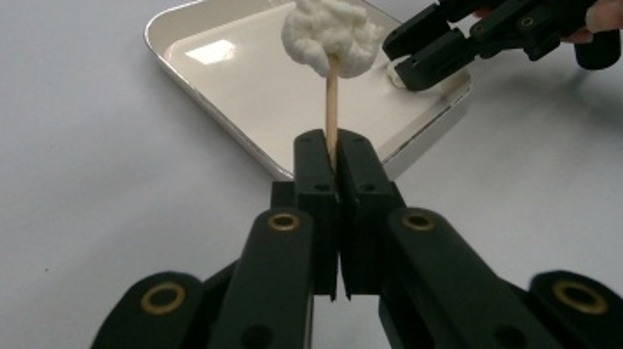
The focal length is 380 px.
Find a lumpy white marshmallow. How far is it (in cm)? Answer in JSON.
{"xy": [328, 28], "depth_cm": 11.1}
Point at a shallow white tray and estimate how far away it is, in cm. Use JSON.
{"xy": [213, 41], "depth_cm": 23.2}
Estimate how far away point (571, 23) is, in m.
0.179
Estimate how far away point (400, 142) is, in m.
0.199
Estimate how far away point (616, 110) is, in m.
0.258
